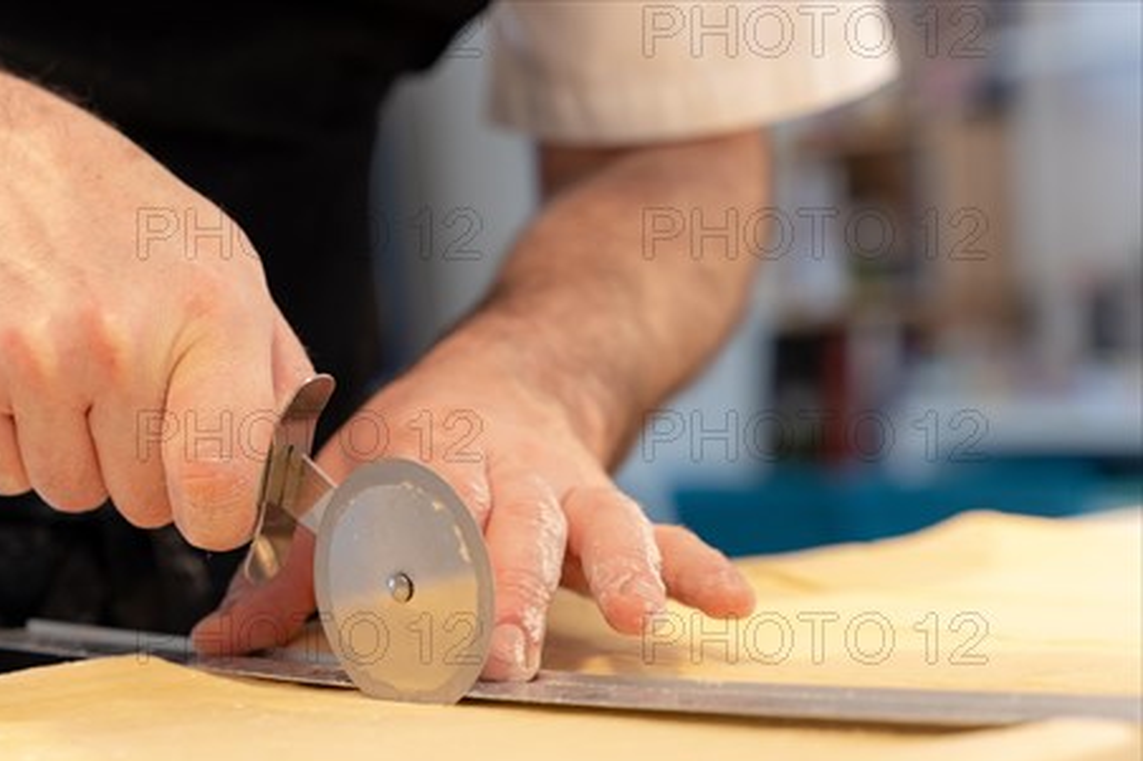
[request] Please report the distance between the lens and the pizza cutter. In cm, please. Use a full sentence.
[reply] The distance between the lens and the pizza cutter is 74.0 cm.
[request] What is the distance between the camera and the point at (469, 633), in cm? Use a full sentence.
[reply] The point at (469, 633) is at a depth of 72.5 cm.
[request] I want to know how far the pizza cutter at (380, 562) is from the point at (120, 72). In cm, please. Use a full sentence.
[reply] Going straight from the pizza cutter at (380, 562) to the point at (120, 72) covers 33.0 cm.
[request] depth from camera for the point at (398, 441)
In cm, please. Use a full sentence.
[reply] From the viewpoint of this photo, the point at (398, 441) is 89.4 cm away.
[request] Report the point-to-point distance between the point at (244, 125) and the point at (469, 633). In cm, please. Use a full sentence.
[reply] As the crow flies, the point at (244, 125) to the point at (469, 633) is 36.9 cm.
[request] Where along the depth axis is the point at (244, 125), counting from the camera, in cm? Use a full sentence.
[reply] Relative to the camera, the point at (244, 125) sits at a depth of 104.5 cm.
[request] What depth would a depth sensor at the camera report for the point at (120, 72), in cm? Use a full sentence.
[reply] The depth of the point at (120, 72) is 101.2 cm.
